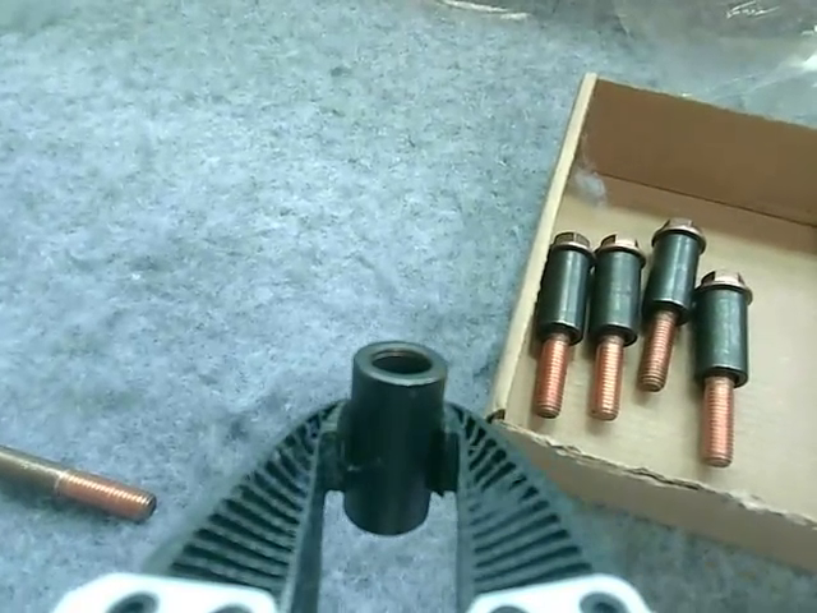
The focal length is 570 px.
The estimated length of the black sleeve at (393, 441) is 41 mm.
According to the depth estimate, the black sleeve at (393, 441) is 114 mm from the camera.
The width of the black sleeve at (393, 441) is 22 mm.
